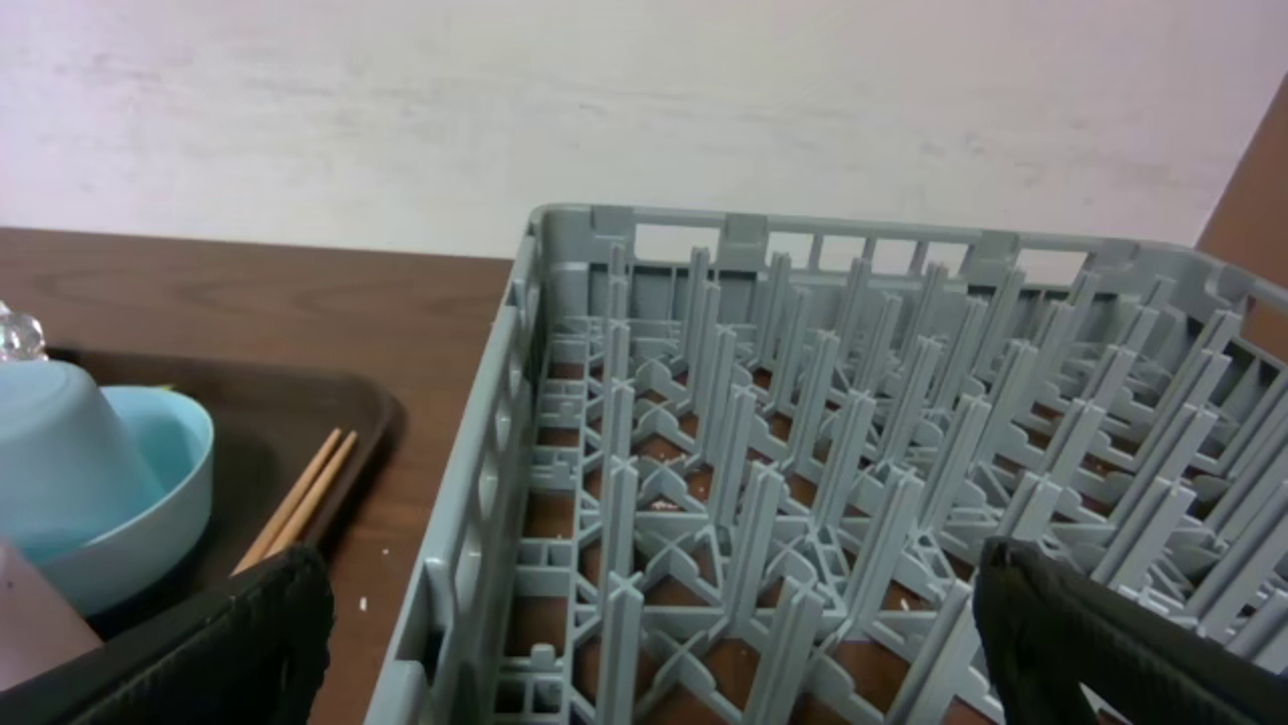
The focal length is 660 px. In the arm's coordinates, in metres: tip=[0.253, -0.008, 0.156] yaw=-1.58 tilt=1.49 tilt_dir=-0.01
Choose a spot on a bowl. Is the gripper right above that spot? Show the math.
Bowl: at (101, 572)
Going straight down, the gripper lands: below the image
Gap right in the image ~ -0.208 m
Gap up in the image ~ 0.115 m
Image right, in the arm's axes = (cos(yaw), sin(yaw)) = (cos(-1.58), sin(-1.58)) = (-0.009, -1.000)
Image up, in the arm's axes = (-sin(yaw), cos(yaw)) = (1.000, -0.009)
Move = gap right * image right + gap up * image up = -0.208 * (-0.009, -1.000) + 0.115 * (1.000, -0.009) = (0.117, 0.207) m
Goal = tip + move = (0.253, -0.008) + (0.117, 0.207) = (0.370, 0.199) m
Distance to move = sqrt(0.117**2 + 0.207**2) = 0.238 m
Lined up (within 0.02 m)? 0.238 >= 0.02, so no
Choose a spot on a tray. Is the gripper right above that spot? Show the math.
Tray: at (274, 405)
Going straight down, the gripper lands: below the image
Gap right in the image ~ -0.214 m
Gap up in the image ~ 0.259 m
Image right, in the arm's axes = (cos(yaw), sin(yaw)) = (cos(-1.58), sin(-1.58)) = (-0.009, -1.000)
Image up, in the arm's axes = (-sin(yaw), cos(yaw)) = (1.000, -0.009)
Move = gap right * image right + gap up * image up = -0.214 * (-0.009, -1.000) + 0.259 * (1.000, -0.009) = (0.261, 0.212) m
Goal = tip + move = (0.253, -0.008) + (0.261, 0.212) = (0.514, 0.204) m
Distance to move = sqrt(0.261**2 + 0.212**2) = 0.336 m
Lined up (within 0.02 m)? 0.336 >= 0.02, so no
